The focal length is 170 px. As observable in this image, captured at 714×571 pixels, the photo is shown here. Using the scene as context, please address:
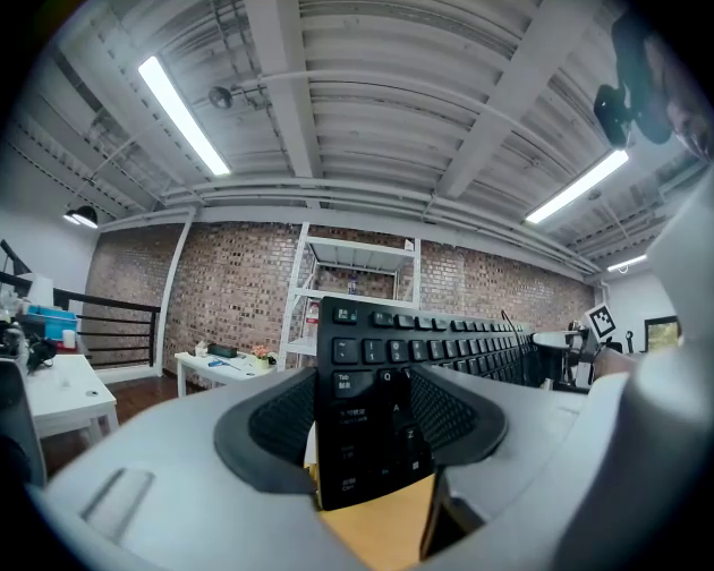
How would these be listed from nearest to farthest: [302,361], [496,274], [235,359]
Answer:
[235,359] → [302,361] → [496,274]

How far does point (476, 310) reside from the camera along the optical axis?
1.910 metres

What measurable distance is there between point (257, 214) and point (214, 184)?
2.236 feet

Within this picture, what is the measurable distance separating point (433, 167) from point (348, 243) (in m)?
1.363

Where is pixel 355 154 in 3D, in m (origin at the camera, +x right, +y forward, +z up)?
(-0.024, 1.576, 1.417)

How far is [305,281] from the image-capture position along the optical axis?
6.243 feet

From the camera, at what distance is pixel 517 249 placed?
6.821ft

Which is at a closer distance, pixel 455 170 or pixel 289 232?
pixel 455 170

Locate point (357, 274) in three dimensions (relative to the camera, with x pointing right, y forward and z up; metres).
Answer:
(0.007, 1.950, 0.124)

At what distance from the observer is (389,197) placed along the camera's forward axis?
1.889 metres

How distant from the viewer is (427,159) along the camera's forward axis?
4.900ft

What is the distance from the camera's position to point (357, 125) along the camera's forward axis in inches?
48.71

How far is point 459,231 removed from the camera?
6.862 feet

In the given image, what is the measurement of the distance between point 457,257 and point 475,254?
0.326 m

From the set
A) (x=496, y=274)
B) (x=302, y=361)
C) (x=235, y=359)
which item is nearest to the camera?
(x=235, y=359)

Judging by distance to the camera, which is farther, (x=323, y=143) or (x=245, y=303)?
(x=245, y=303)

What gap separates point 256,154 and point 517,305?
4031mm

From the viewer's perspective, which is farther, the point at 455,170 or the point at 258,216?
the point at 258,216

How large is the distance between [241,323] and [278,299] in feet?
1.773

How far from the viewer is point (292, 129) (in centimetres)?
101.7

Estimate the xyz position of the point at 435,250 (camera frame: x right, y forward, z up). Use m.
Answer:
(1.008, 2.045, 0.443)

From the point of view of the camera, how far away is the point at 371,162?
5.491 ft

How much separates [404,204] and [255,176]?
200.6 cm
